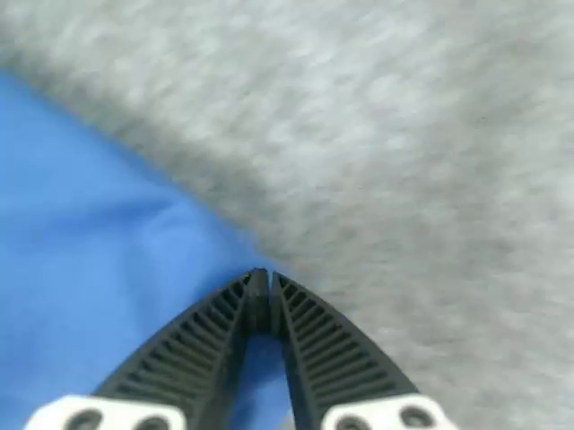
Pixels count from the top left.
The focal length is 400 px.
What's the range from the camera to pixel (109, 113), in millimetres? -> 143 mm.
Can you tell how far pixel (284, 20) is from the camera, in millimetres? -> 147 mm.
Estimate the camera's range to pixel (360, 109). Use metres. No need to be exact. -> 0.16 m.
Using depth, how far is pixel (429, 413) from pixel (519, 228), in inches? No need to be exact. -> 5 in.
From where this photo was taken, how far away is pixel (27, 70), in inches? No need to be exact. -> 5 in.
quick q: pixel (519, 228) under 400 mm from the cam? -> Yes.
